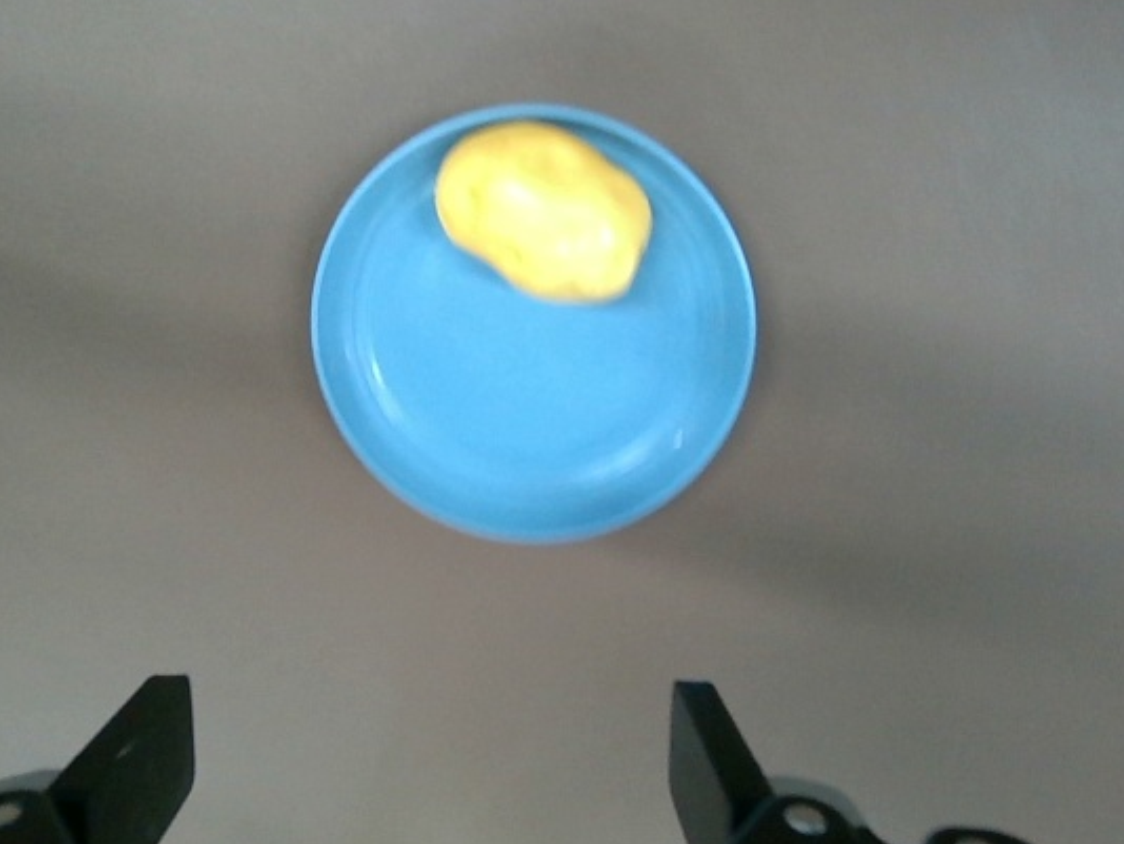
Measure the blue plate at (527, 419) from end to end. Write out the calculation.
Real size ~ 19.9 cm
Edges: (312, 323), (754, 323)
Size in the image = 754 - 312 = 442 px
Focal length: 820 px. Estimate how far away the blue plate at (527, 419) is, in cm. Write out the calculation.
Depth = focal length * real size / size in the image = 820 * 19.9 / 442 = 36.9 cm
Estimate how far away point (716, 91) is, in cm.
34.7
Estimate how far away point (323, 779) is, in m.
0.485
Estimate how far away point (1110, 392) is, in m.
0.367
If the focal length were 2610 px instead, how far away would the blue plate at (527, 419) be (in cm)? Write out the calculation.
Depth = focal length * real size / size in the image = 2610 * 19.9 / 442 = 117.5 cm
